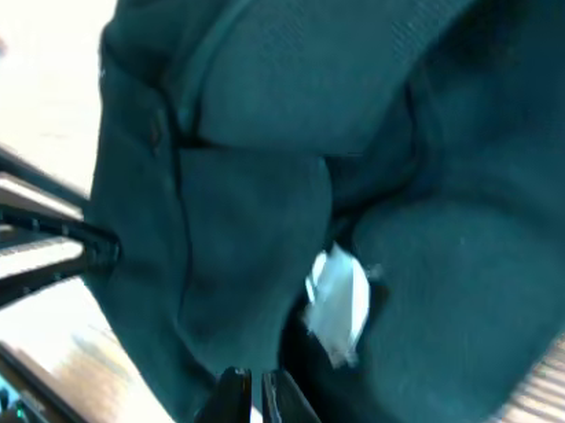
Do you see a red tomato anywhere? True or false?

false

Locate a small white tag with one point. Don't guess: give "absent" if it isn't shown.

(340, 301)

